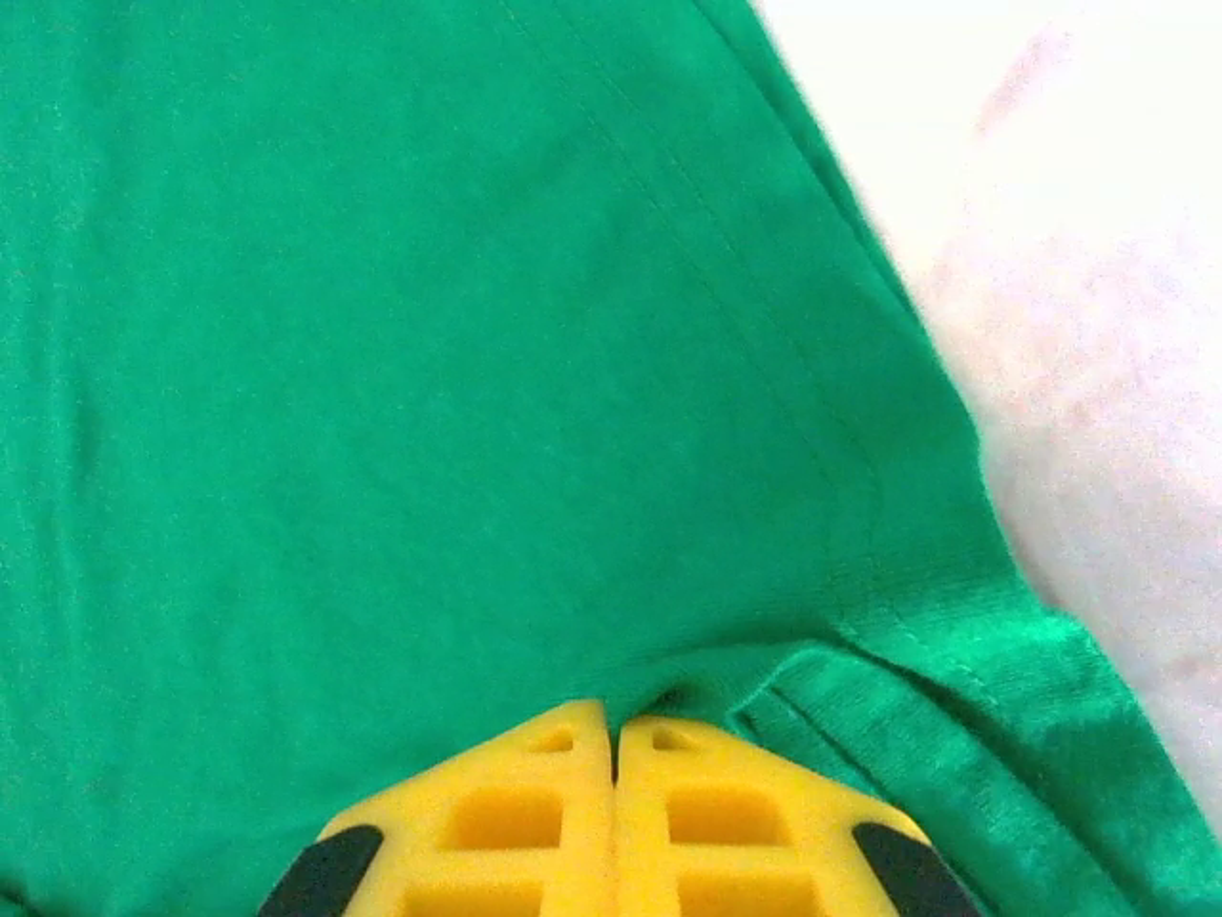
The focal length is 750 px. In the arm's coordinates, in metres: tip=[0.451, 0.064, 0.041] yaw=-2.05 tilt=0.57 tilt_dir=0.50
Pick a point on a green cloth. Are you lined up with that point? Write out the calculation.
Green cloth: pixel (468, 367)
Spot straight below the gripper: (677, 681)
Error right in the image ~ -0.043 m
Error up in the image ~ 0.045 m
Image right, in the arm's axes = (cos(yaw), sin(yaw)) = (cos(-2.05), sin(-2.05)) = (-0.461, -0.887)
Image up, in the arm's axes = (-sin(yaw), cos(yaw)) = (0.887, -0.461)
Move = error right * image right + error up * image up = -0.043 * (-0.461, -0.887) + 0.045 * (0.887, -0.461) = (0.060, 0.017) m
Target = tip + move = (0.451, 0.064) + (0.060, 0.017) = (0.511, 0.081) m
Distance to move = sqrt(0.060**2 + 0.017**2) = 0.062 m
Lined up (within 0.02 m)? 0.062 >= 0.02, so no
